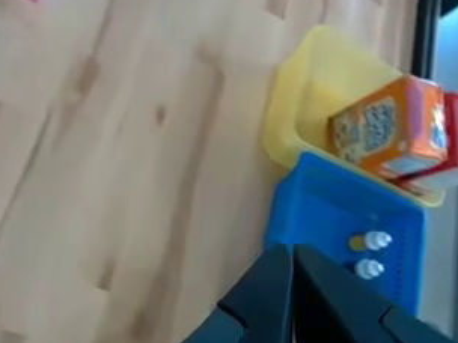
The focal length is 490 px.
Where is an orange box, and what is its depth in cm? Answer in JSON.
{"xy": [386, 131], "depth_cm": 42.9}
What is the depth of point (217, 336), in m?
0.07
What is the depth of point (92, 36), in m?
0.41
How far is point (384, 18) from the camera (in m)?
0.61
